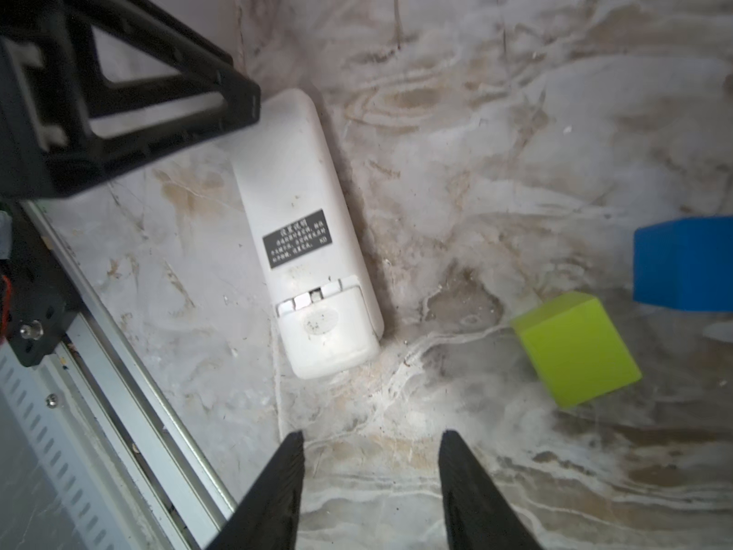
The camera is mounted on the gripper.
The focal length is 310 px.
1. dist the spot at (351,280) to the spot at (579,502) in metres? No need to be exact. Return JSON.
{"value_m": 0.14}
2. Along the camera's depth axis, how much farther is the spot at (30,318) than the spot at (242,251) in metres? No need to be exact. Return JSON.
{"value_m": 0.05}
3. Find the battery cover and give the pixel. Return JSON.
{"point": [327, 328]}
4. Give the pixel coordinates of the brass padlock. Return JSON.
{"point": null}
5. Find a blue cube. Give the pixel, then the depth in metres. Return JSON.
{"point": [712, 262], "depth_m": 0.10}
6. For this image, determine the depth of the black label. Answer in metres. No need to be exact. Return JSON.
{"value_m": 0.16}
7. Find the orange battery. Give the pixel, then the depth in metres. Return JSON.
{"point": null, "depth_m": null}
